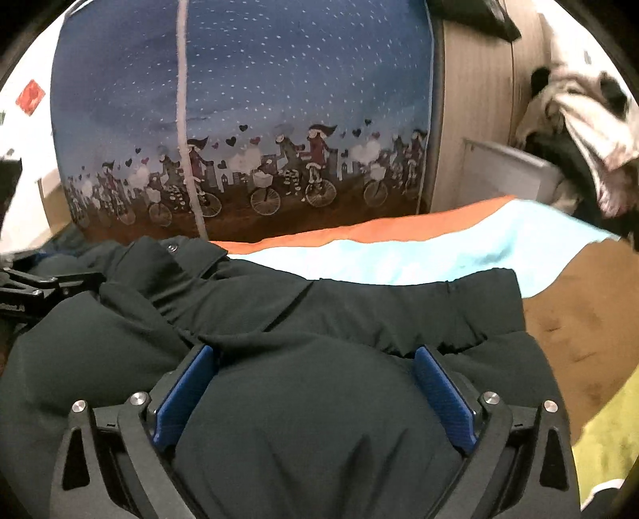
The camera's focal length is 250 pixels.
Would you say point column 253, row 165 or point column 465, row 178 is farther from the camera?
[A] point column 253, row 165
[B] point column 465, row 178
B
Tell me how far into the scene point column 425, row 109 sits, measured from the camera.
[A] 62.5 centimetres
[B] 11.9 centimetres
[C] 36.0 centimetres
[D] 20.7 centimetres
A
Tell me if point column 466, row 139 is nearer to the camera than 53 centimetres.
[A] No
[B] Yes
A
Camera-to-point column 176, row 147 range?
[A] 55.8 centimetres
[B] 234.3 centimetres
[C] 480.4 centimetres
[D] 114.3 centimetres
A
